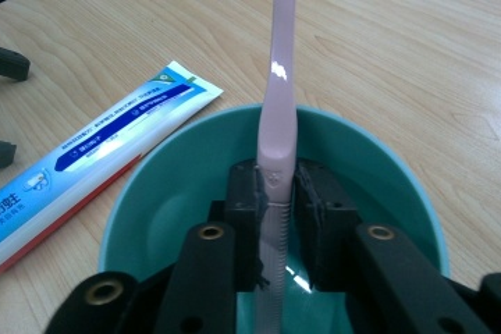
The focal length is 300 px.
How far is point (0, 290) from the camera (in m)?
0.180
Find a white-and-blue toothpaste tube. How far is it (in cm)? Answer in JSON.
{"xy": [25, 210], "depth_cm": 17.2}
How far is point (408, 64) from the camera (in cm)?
23.4
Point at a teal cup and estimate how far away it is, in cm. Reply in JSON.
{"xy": [176, 184], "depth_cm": 10.8}
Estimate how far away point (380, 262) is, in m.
0.060
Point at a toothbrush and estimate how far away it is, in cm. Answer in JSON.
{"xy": [277, 123], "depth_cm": 9.2}
